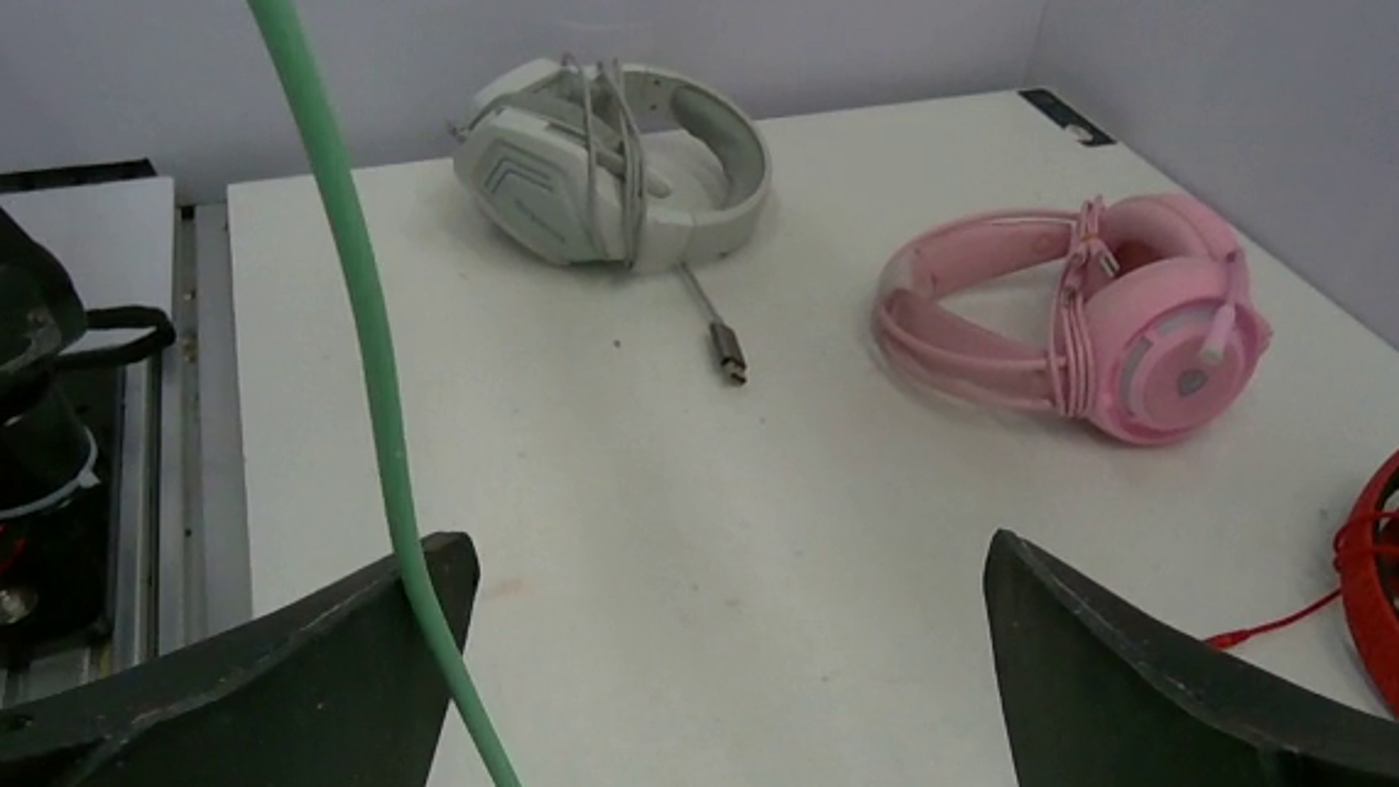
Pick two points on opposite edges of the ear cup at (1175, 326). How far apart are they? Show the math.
True size ≈ 9.5 cm
Endpoints: (1172, 258), (1181, 434)
Size in pixels = √((1181 − 1172)² + (434 − 258)²) = 176 px
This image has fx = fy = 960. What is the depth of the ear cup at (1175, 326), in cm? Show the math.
Depth = focal length × true size / size in pixels = 960 × 9.5 / 176 = 51.8 cm
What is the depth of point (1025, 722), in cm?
13.0
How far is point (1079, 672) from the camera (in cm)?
11.0
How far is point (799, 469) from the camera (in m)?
0.513
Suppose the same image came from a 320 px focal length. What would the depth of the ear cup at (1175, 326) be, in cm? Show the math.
Depth = focal length × true size / size in pixels = 320 × 9.5 / 176 = 17.3 cm
